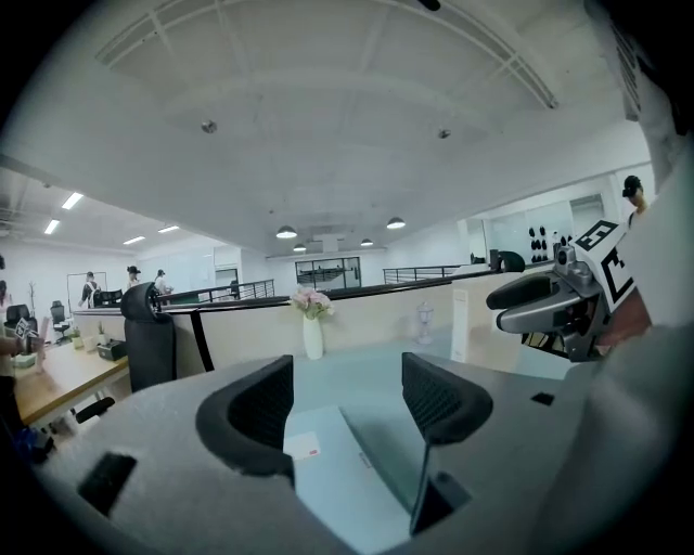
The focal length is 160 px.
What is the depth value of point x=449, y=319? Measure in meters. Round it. 0.82 m
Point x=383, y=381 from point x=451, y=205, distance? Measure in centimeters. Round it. 446 cm
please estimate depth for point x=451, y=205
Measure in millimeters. 3498 mm
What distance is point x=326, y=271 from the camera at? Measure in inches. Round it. 299 in
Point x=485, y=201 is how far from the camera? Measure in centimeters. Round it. 263 cm
